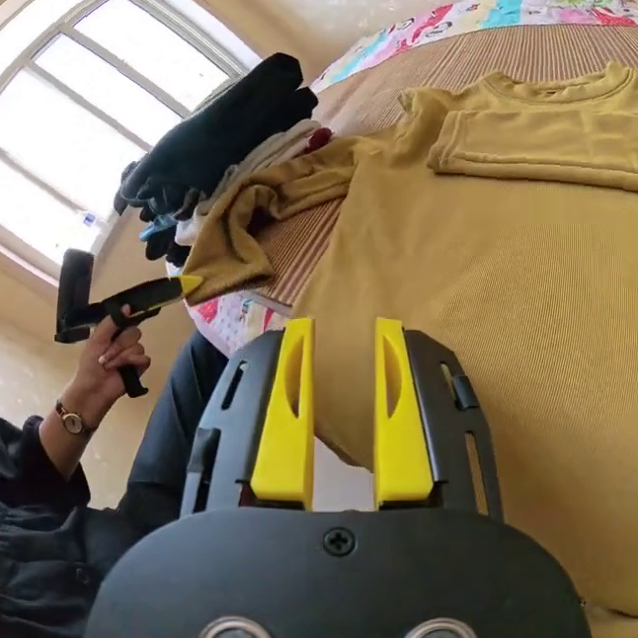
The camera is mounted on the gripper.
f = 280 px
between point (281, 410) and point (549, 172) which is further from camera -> Point (549, 172) is further.
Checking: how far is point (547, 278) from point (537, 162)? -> Approximately 9.7 centimetres.
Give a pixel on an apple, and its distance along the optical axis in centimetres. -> I can't spot any apple.
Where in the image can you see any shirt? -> (557, 320)
